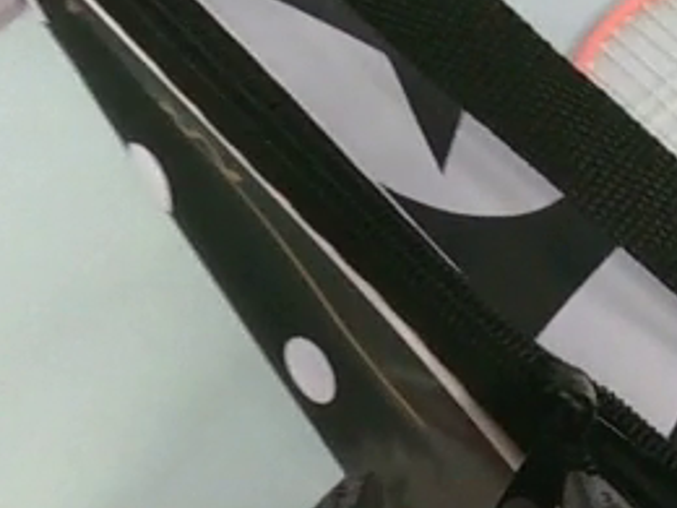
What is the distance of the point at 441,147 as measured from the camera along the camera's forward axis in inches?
6.76

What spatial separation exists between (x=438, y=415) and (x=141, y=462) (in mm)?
198

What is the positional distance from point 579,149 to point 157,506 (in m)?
0.219

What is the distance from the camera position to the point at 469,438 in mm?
165

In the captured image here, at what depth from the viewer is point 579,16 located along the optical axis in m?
0.411

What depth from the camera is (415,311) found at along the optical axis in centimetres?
16.0

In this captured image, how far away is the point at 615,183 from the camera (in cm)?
16.8

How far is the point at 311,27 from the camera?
0.179m

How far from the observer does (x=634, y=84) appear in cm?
39.1

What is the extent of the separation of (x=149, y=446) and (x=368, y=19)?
208 mm

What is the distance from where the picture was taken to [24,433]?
1.169ft

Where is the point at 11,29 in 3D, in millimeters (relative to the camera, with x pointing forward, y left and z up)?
(443, 129, 88)

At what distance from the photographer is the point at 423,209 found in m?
0.164

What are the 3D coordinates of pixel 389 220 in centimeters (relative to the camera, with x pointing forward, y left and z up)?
(16.1, -0.8, 0.5)

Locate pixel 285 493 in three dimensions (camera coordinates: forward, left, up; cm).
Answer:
(33.3, 1.7, -7.9)
